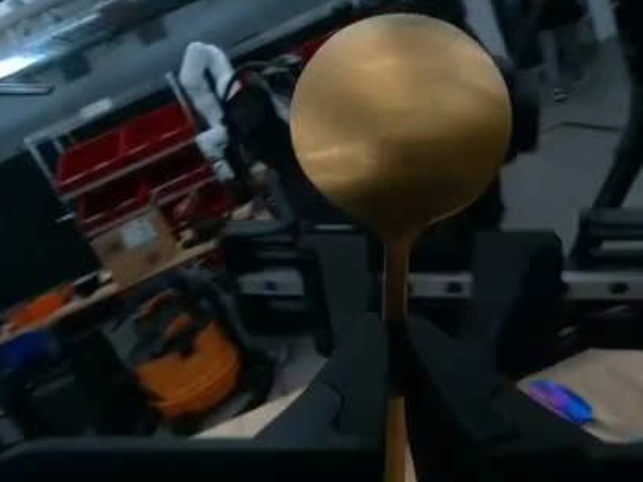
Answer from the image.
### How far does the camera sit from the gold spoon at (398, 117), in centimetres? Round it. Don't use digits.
nine centimetres

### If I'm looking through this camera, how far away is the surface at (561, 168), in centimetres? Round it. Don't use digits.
four hundred six centimetres

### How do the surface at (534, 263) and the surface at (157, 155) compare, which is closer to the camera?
the surface at (534, 263)

